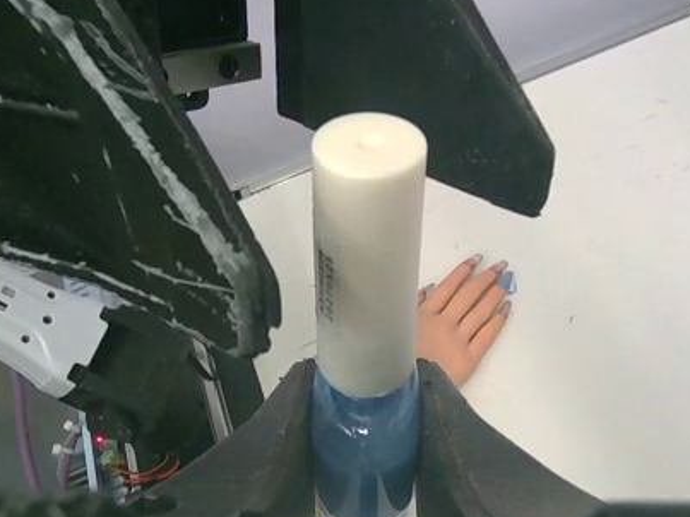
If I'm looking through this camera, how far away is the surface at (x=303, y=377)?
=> 12.9 centimetres.
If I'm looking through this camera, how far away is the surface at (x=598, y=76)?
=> 74.0 centimetres.
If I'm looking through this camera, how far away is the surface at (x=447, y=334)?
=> 55.0 centimetres.
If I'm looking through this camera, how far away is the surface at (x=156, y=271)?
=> 9.5 centimetres.
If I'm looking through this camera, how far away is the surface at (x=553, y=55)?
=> 85.1 centimetres.
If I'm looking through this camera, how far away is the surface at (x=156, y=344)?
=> 48.6 centimetres.
